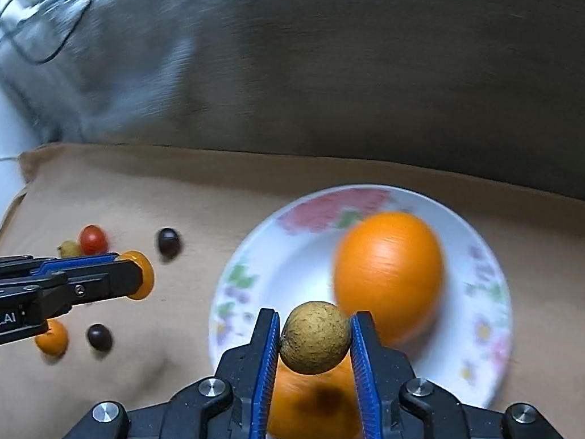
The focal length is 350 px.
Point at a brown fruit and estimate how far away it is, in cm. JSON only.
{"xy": [314, 337], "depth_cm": 11.2}
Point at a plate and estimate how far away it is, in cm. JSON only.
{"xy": [490, 374], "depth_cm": 16.3}
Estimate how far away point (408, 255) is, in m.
0.173
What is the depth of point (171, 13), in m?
0.182
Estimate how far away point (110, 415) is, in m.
0.062
